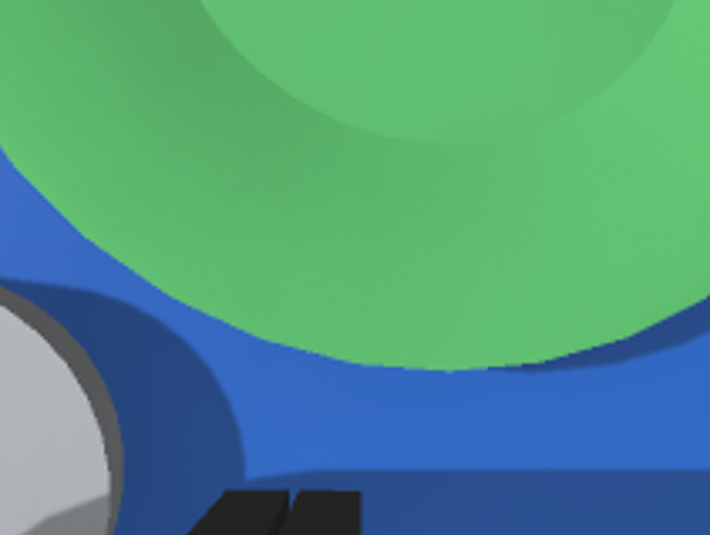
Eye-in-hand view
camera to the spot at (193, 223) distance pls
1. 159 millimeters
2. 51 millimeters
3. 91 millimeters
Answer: 1
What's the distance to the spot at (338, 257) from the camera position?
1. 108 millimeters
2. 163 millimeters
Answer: 2
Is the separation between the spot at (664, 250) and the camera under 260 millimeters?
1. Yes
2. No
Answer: 1
